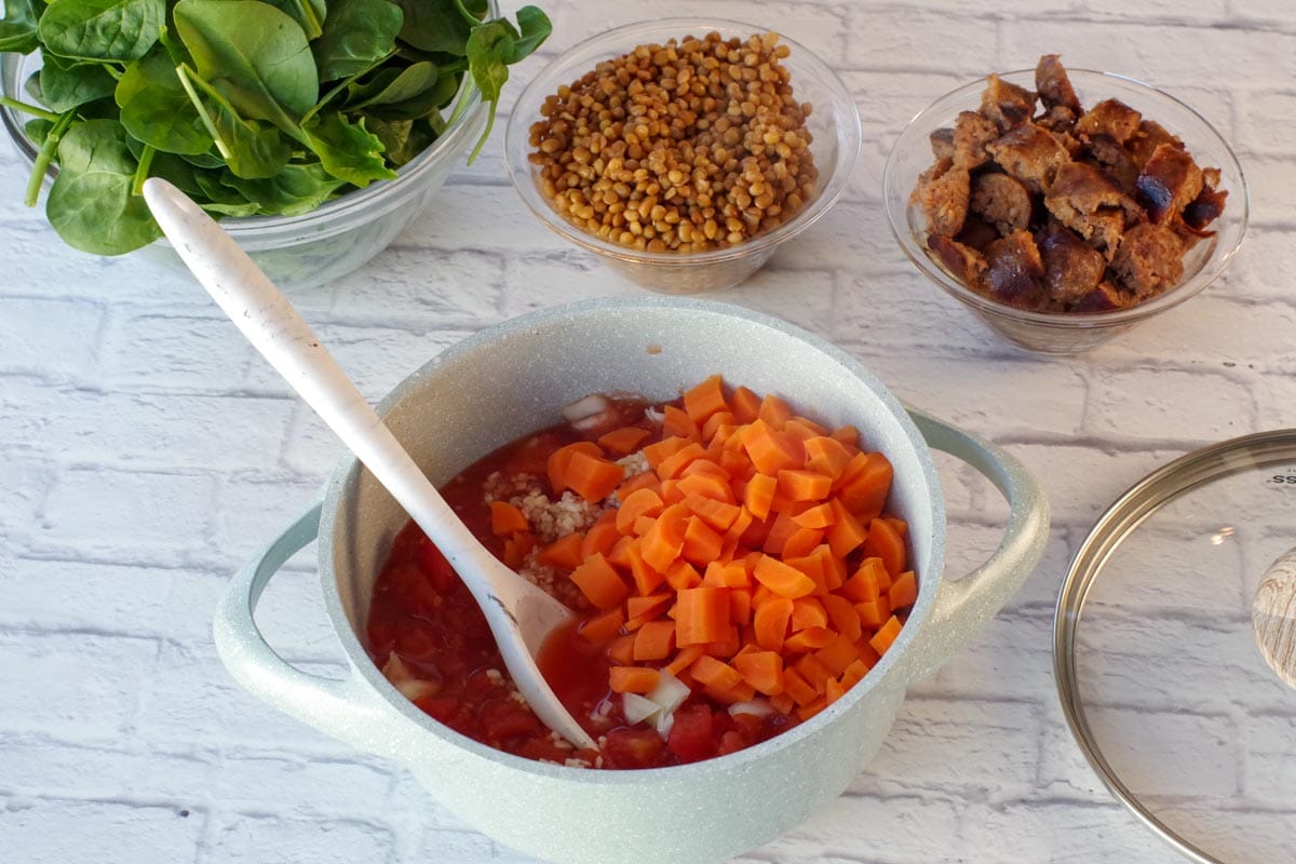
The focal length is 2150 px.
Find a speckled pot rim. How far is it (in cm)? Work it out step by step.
Position in the image: (640, 773)
Edges: (319, 571), (941, 535)
Apparent size = √((941 − 319)² + (571 − 535)²) = 623 px
Real size ≈ 20.4 cm
Depth = focal length × real size ÷ apparent size = 2150 × 20.4 ÷ 623 = 70.4 cm
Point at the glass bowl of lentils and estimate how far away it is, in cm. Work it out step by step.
Position in the image: (683, 148)
Edges: (507, 158), (860, 137)
Apparent size = √((860 − 507)² + (158 − 137)²) = 354 px
Real size ≈ 14.7 cm
Depth = focal length × real size ÷ apparent size = 2150 × 14.7 ÷ 354 = 89.3 cm
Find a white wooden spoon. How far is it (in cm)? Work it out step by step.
Position in the image: (365, 442)
Edges: (151, 177), (591, 745)
Apparent size = √((591 − 151)² + (745 − 177)²) = 718 px
Real size ≈ 23.8 cm
Depth = focal length × real size ÷ apparent size = 2150 × 23.8 ÷ 718 = 71.3 cm
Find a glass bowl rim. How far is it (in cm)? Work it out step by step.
Position in the image: (1062, 319)
Edges: (882, 207), (1245, 228)
Apparent size = √((1245 − 882)² + (228 − 207)²) = 364 px
Real size ≈ 14.4 cm
Depth = focal length × real size ÷ apparent size = 2150 × 14.4 ÷ 364 = 85.1 cm
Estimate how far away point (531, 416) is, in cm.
83.2
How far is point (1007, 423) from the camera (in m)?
0.879
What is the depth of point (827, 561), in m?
0.752
